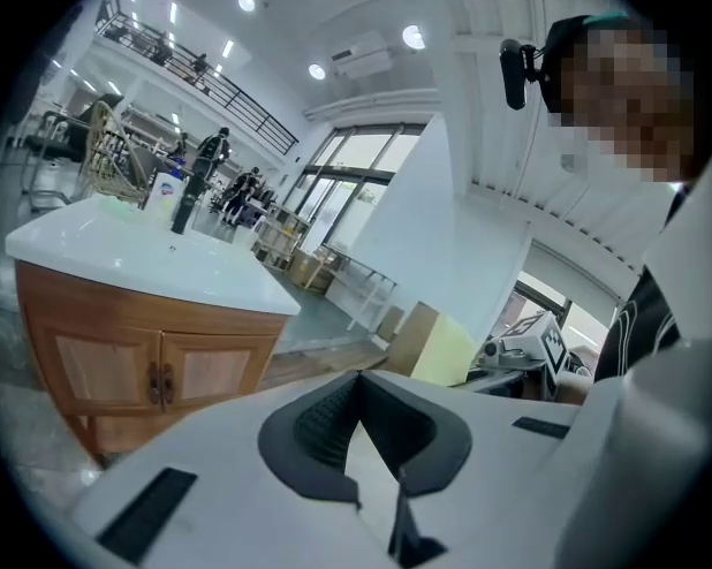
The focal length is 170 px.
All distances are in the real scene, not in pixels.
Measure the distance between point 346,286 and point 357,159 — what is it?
3.308 metres

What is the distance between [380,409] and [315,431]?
0.035 meters

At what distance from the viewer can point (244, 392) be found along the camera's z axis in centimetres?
43.1

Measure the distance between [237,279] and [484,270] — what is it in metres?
2.455

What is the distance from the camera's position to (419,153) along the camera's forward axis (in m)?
2.663

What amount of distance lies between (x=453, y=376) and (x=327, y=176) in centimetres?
505.2

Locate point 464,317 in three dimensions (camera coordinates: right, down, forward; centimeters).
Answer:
(134.0, 40.4, 192.6)

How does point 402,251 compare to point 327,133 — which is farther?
point 327,133

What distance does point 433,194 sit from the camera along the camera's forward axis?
240.6cm

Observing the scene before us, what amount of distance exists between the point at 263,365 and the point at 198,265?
0.320 m

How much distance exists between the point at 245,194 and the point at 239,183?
334 mm

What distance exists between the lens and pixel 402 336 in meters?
2.190

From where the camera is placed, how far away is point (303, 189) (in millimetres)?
4471

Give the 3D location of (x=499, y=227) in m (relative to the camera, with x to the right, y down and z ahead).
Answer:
(1.908, -0.762, 1.877)

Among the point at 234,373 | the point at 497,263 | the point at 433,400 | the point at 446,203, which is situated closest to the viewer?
the point at 433,400

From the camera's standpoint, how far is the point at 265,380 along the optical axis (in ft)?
2.585

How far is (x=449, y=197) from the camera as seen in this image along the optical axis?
2.272m

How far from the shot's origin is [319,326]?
1.663m

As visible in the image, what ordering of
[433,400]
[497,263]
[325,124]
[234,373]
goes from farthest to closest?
[325,124], [497,263], [234,373], [433,400]

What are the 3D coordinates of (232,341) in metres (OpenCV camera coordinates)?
(-0.274, 0.127, 0.327)

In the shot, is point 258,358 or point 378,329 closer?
point 258,358

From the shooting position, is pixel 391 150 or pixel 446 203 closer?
pixel 446 203

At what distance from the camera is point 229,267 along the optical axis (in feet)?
1.283
